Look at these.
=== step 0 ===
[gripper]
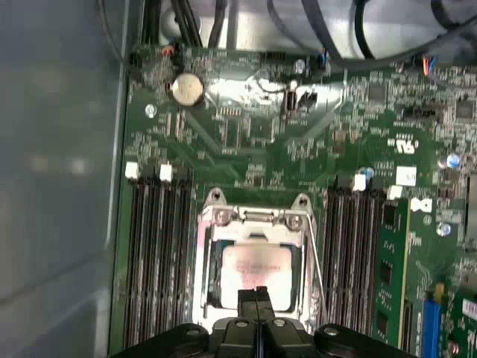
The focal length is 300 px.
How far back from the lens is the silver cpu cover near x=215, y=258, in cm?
18.2

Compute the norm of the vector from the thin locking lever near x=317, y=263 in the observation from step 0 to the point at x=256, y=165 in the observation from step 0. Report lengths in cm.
7.3

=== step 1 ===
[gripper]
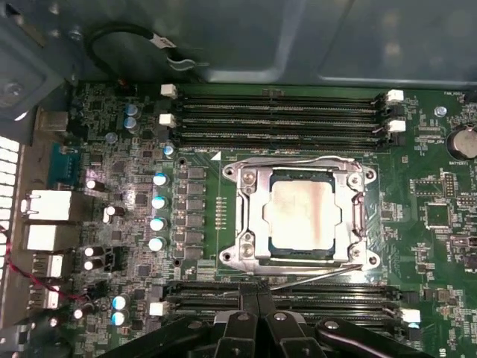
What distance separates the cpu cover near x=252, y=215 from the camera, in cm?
18.8

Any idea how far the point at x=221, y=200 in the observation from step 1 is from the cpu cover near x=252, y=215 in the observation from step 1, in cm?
2.3

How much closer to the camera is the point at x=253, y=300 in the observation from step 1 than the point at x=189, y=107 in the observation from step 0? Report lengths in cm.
5.9

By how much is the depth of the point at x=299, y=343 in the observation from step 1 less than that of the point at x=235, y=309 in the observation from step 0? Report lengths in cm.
8.6

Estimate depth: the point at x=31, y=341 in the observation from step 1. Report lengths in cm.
16.4

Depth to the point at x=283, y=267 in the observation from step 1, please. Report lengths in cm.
18.8

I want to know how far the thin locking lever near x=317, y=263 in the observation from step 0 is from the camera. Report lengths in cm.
18.6

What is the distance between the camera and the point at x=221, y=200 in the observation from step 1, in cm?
19.6

